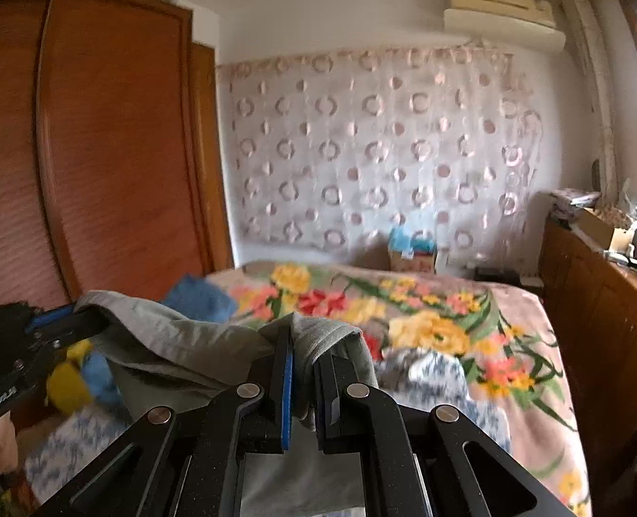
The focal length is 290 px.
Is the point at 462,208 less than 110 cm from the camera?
no
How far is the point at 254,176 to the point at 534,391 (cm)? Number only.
220.3
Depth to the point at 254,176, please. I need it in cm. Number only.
222.6
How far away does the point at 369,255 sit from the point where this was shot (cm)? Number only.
216.8
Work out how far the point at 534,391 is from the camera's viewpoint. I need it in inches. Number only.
26.2
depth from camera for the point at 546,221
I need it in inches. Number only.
63.4
